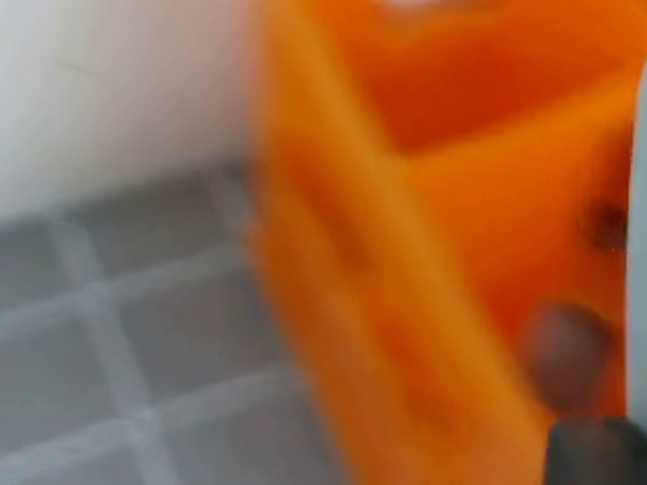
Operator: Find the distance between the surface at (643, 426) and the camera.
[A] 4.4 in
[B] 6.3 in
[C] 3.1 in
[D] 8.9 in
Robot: [A] 4.4 in
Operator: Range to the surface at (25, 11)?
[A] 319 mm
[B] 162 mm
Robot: [A] 319 mm
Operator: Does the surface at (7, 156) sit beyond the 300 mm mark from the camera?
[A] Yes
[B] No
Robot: [A] Yes
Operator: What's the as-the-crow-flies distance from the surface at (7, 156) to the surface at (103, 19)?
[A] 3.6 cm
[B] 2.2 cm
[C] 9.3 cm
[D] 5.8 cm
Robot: [D] 5.8 cm
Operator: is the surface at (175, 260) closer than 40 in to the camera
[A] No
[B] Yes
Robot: [B] Yes
